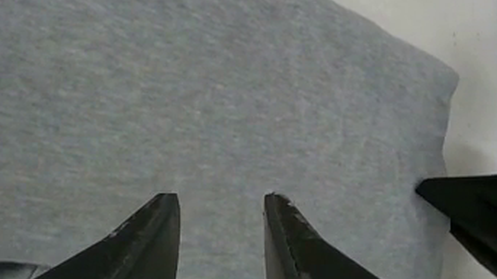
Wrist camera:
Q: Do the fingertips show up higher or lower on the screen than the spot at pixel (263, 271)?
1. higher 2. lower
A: 1
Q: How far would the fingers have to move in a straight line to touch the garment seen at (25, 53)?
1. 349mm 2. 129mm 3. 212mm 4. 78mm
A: 2
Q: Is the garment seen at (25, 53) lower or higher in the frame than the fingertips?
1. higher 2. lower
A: 1
